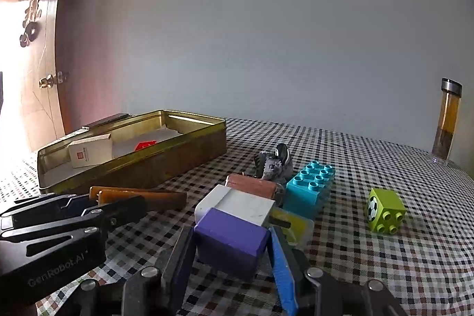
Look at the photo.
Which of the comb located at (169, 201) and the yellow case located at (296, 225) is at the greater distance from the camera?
the comb
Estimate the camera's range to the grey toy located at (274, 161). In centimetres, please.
24.3 cm
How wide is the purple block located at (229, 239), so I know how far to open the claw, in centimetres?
3.8 cm
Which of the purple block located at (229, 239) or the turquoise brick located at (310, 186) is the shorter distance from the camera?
the purple block
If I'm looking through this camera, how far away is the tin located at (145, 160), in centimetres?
22.8 cm
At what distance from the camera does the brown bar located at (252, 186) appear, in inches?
6.3 in
